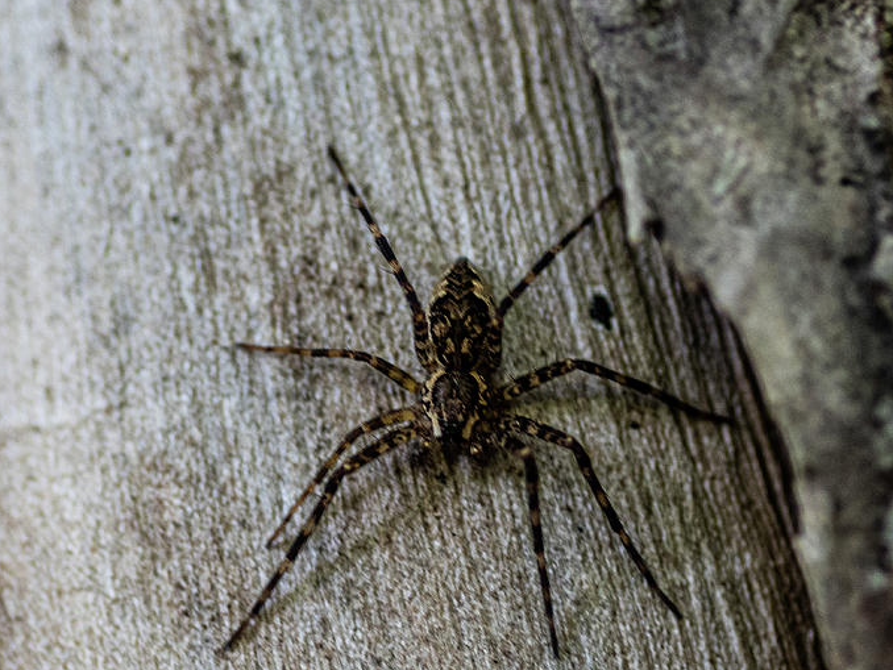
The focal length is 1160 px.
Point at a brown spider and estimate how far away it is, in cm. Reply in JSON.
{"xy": [462, 399], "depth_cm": 12.5}
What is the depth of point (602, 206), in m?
0.126
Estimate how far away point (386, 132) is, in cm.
12.8
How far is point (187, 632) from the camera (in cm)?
11.4
